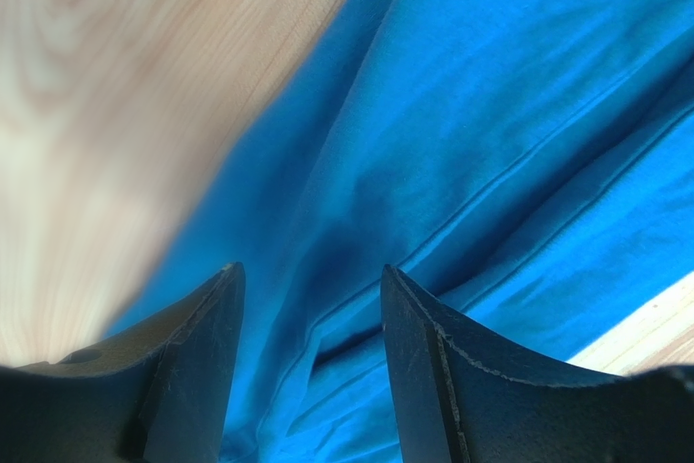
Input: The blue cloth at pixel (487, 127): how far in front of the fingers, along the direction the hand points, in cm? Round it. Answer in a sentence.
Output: That'd be 5 cm.
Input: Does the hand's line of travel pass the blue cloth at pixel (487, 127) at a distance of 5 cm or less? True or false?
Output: false
